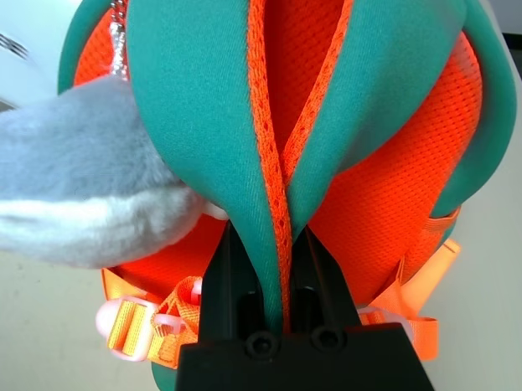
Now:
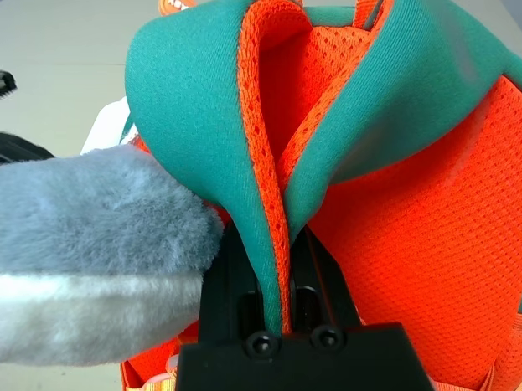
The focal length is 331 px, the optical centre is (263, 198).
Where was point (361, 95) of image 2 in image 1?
moved
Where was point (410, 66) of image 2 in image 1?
moved
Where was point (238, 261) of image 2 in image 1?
on the gripper
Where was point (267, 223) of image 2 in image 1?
moved
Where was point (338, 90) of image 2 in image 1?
moved
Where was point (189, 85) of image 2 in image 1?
moved
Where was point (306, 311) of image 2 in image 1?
on the gripper
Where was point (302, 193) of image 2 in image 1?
moved
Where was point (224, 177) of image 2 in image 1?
moved
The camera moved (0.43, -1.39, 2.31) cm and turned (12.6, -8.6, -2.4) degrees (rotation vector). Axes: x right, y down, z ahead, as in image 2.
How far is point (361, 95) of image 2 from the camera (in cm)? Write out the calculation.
Match in image 1: it moved, so can't triangulate
Depth ≈ 8.3 cm
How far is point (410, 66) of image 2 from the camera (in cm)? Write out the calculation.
Match in image 1: it moved, so can't triangulate
Depth ≈ 8.3 cm
